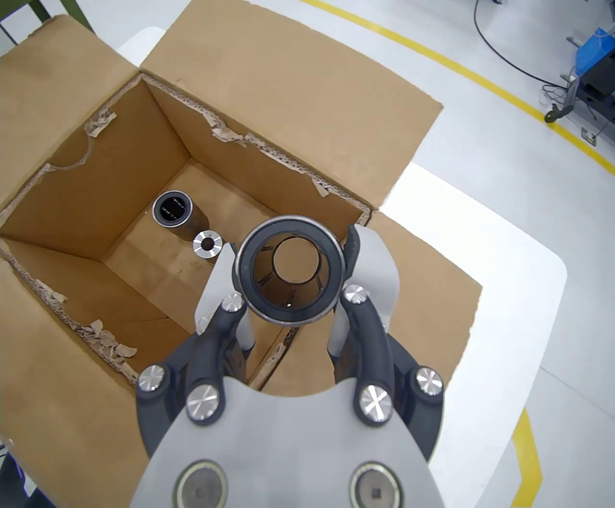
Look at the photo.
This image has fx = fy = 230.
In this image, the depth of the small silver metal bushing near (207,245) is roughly 30.6 cm.
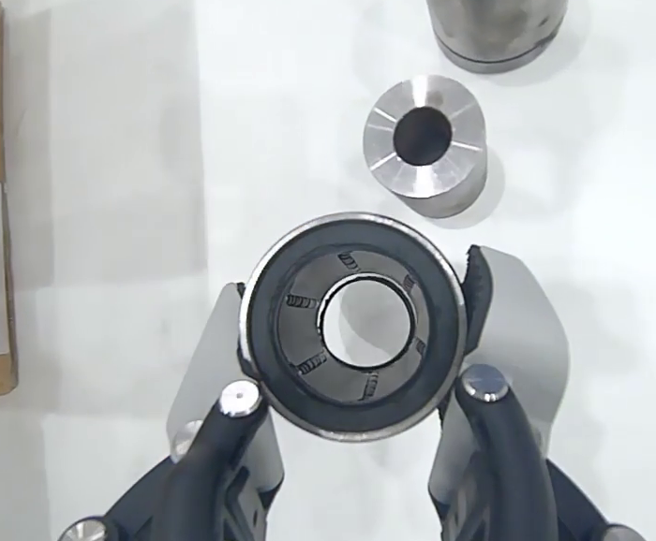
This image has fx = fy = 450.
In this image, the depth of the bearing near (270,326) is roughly 10.1 cm.
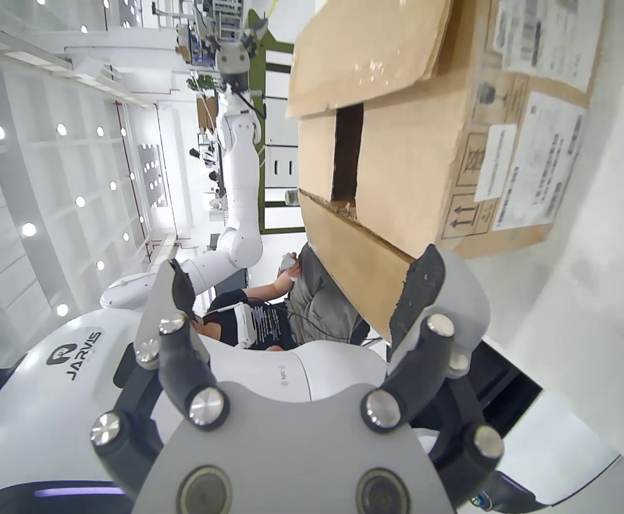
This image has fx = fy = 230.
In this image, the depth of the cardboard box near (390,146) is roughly 19.2 cm.
